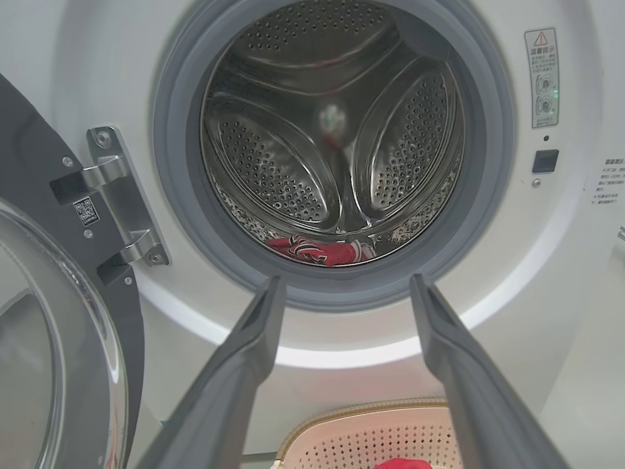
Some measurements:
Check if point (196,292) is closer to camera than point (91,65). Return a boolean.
false
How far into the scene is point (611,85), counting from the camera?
226mm
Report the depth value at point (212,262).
347mm
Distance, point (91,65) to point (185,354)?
314mm
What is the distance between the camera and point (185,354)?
400mm
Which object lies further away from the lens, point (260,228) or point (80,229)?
point (260,228)
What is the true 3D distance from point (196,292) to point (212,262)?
43mm
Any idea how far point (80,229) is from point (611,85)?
423mm
